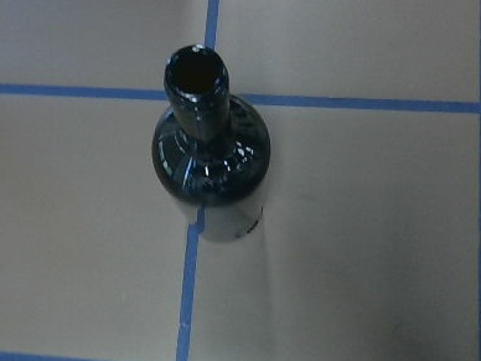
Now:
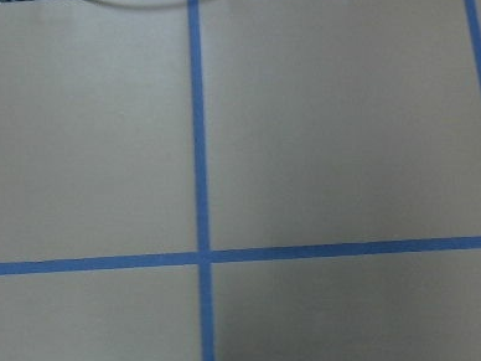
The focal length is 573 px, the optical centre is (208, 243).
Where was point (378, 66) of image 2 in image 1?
out of view
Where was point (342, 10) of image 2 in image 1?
out of view
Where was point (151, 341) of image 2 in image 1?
[433, 176]
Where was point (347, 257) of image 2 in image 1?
out of view
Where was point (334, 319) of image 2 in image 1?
out of view
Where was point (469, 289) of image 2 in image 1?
out of view
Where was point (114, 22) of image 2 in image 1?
out of view
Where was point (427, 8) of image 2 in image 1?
out of view
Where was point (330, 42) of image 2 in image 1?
out of view
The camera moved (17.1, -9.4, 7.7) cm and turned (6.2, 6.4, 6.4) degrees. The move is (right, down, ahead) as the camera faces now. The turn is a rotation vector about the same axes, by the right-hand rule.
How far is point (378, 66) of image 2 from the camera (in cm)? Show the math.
In image 1: out of view, so can't triangulate
Estimated depth ≈ 48.3 cm
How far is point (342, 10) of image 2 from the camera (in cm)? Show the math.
In image 1: out of view, so can't triangulate
Estimated depth ≈ 49.7 cm
